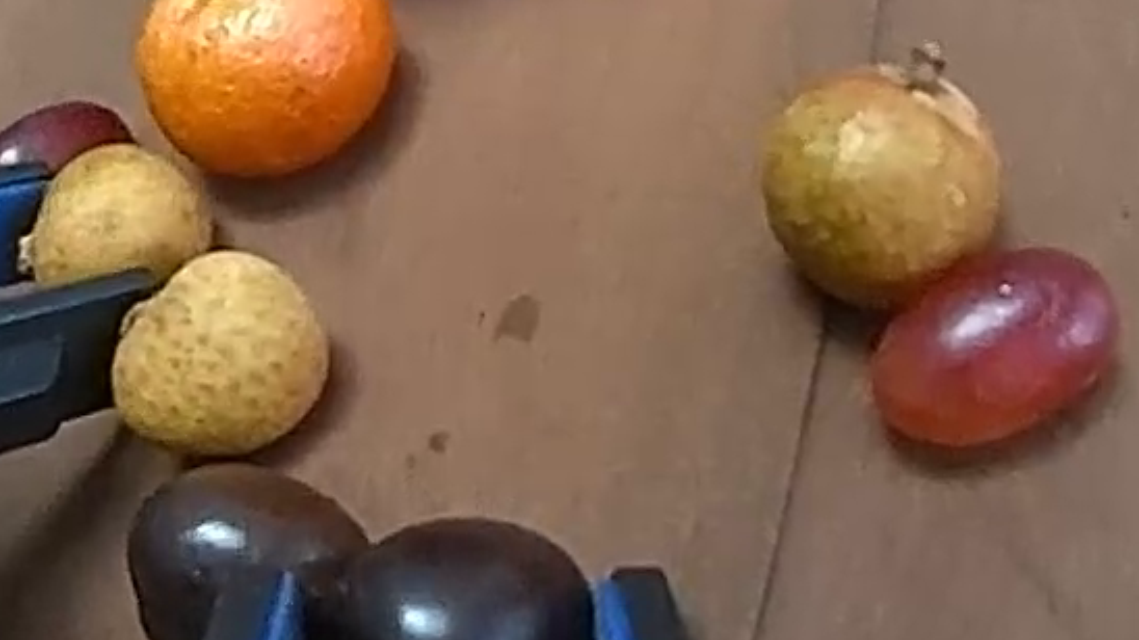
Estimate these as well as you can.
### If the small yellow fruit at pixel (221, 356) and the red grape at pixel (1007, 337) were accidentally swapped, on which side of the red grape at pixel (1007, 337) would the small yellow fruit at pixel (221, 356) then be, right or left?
right

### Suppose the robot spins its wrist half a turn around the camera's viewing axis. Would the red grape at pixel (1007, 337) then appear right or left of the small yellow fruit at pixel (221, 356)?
left

